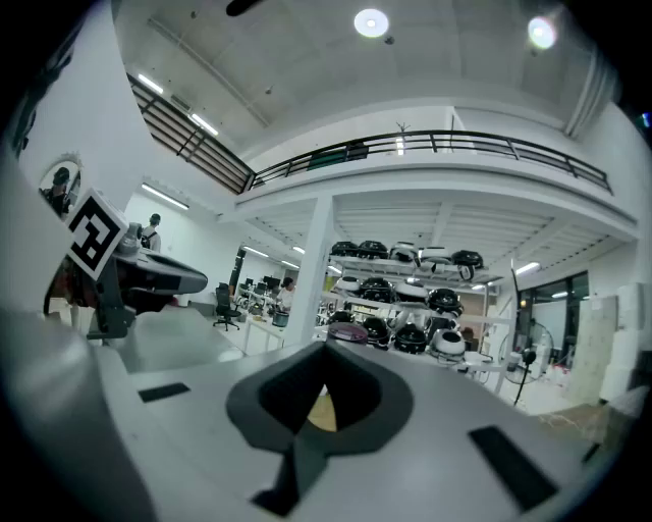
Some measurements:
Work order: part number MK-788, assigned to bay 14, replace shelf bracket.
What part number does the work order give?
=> MK-788
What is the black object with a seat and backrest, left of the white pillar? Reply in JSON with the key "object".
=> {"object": "office chair"}
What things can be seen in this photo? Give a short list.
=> Shelves, office chair, balcony railing, ceiling lights, white pillar, black-and-white marker
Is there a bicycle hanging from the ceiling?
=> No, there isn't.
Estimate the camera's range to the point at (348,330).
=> 2.9 ft
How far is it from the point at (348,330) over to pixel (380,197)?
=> 5.0 ft
